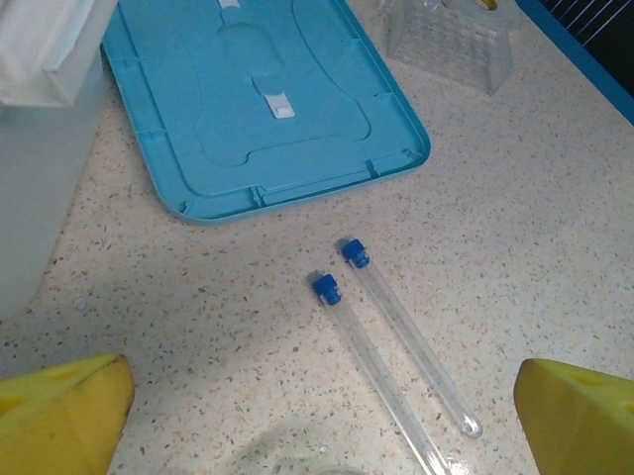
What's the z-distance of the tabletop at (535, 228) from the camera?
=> Its depth is about 370mm.
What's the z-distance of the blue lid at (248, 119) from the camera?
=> Its depth is about 323mm.
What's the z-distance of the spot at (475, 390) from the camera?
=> Its depth is about 281mm.
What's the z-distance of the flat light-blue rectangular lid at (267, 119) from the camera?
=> Its depth is about 329mm.
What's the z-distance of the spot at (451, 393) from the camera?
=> Its depth is about 274mm.
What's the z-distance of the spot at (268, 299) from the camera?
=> Its depth is about 268mm.
